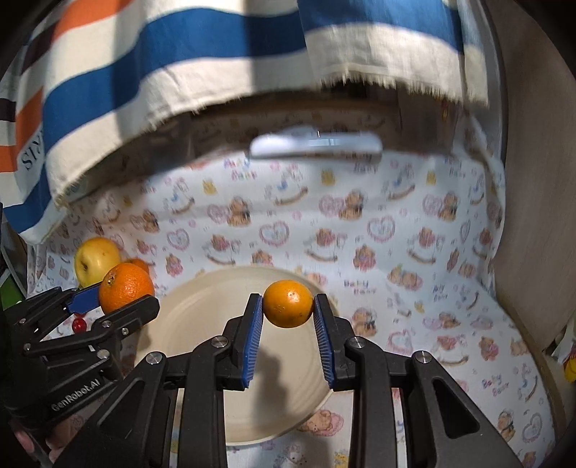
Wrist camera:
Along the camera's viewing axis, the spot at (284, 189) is twenty-three centimetres out.
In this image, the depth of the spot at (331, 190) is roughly twenty-three centimetres.
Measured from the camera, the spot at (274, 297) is eleven centimetres away.
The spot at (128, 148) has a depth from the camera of thirty-two centimetres.
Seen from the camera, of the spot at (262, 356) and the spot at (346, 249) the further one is the spot at (346, 249).
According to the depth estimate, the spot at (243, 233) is twenty-seven centimetres from the camera.
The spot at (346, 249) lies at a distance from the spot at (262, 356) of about sixteen centimetres.
